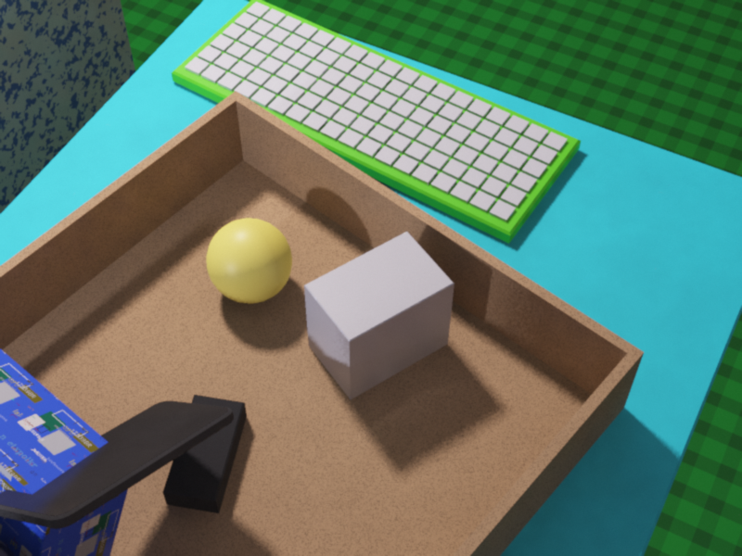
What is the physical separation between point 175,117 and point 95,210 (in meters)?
0.190

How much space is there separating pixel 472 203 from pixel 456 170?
1.56 inches

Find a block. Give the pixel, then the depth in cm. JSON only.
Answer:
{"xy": [206, 463], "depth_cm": 79.1}

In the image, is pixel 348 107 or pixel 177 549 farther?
pixel 348 107

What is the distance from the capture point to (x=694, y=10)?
2364mm

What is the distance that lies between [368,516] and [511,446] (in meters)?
0.118

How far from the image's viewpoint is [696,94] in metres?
2.211

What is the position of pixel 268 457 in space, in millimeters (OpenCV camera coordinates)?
(-74, 130, 819)

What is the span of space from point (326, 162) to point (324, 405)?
0.643 feet

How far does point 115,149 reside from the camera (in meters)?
1.007

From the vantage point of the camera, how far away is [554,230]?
953 mm

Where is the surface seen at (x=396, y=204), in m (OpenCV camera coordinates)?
(0.020, -0.057, 0.871)

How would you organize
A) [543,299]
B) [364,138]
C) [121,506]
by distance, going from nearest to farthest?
[121,506] → [543,299] → [364,138]

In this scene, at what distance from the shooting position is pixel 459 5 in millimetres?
2372

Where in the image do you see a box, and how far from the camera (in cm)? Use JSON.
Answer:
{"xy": [378, 314], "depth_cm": 79.8}

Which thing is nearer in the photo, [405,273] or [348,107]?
[405,273]

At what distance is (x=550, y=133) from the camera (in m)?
0.997

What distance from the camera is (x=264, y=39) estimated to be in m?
1.071

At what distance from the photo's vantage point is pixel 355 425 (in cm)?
83.5
